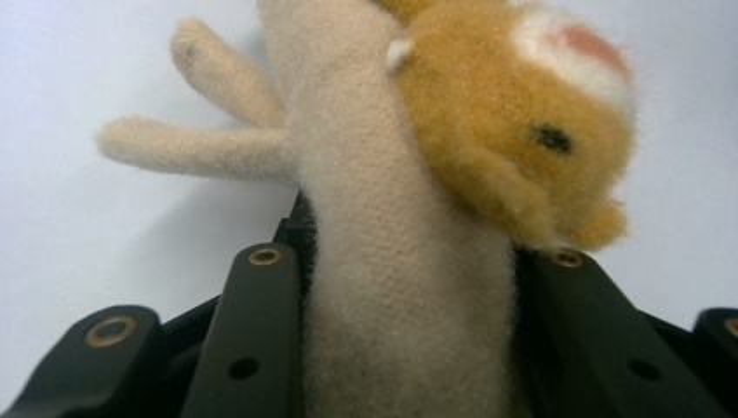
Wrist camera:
Pick the farther one: the surface at (387, 213) or the surface at (711, 185).

Probably the surface at (711, 185).

how far apart the surface at (646, 335) and the plush toy at (418, 216)
(Unit: centimetres) No need to be exact.

~4 cm

I need to know which is nearer the camera, the plush toy at (418, 216) or the surface at (80, 293).

The plush toy at (418, 216) is the nearer one.

